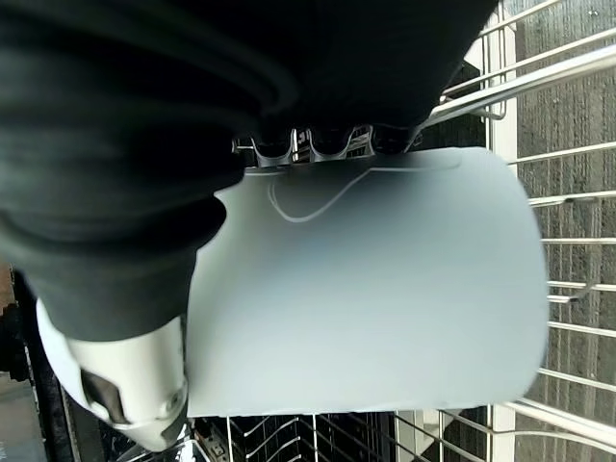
[request] Which is the more faraway one, the spot at (92, 353) or the spot at (256, 269)?
[reply] The spot at (256, 269)
[request] Measure how much further back the spot at (526, 335) is relative to the spot at (102, 406). Round it.
[reply] 1 inch
[request] how far is it the spot at (256, 269) to the spot at (184, 393)
Round it.
[reply] 2 inches
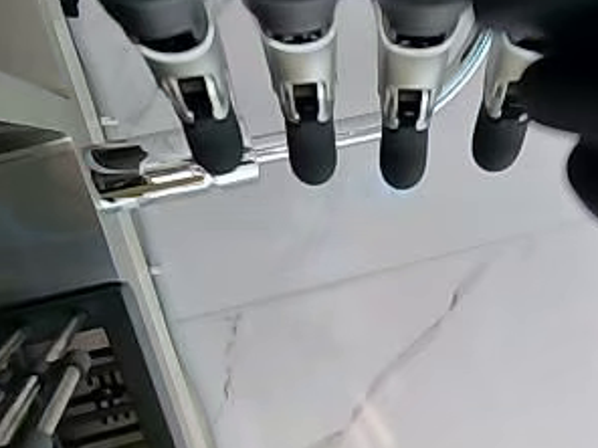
[request] Measure how much further back the spot at (477, 392) is relative to the spot at (41, 51). Round it.
[reply] 7 inches
[request] how far is it the spot at (41, 51) to the spot at (249, 93)
Round it.
[reply] 7 inches
